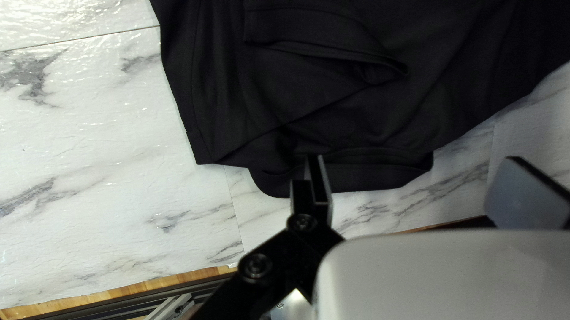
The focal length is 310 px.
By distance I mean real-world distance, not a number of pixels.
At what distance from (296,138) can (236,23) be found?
0.12 metres

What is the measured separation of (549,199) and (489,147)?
292mm

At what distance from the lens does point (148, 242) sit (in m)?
0.36

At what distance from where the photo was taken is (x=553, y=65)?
1.072ft

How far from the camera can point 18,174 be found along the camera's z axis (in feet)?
1.01

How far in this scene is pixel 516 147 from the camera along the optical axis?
370mm

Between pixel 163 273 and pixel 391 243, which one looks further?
pixel 163 273

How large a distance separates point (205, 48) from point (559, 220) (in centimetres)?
25.8

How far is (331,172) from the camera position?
0.33 m

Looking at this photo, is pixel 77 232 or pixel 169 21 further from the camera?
pixel 77 232

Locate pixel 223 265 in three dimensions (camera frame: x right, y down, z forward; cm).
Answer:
(-6.4, 12.8, 38.4)

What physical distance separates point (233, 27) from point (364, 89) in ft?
0.45

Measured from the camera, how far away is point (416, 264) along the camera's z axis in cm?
7.1

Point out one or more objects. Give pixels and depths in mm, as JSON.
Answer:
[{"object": "folded sleeve", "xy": [303, 30], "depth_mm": 279}]

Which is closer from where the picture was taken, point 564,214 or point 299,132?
point 564,214

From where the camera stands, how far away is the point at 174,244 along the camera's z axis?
36.2cm

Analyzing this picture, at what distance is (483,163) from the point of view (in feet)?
1.22

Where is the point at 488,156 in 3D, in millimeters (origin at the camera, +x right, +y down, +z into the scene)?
(252, -6, 370)
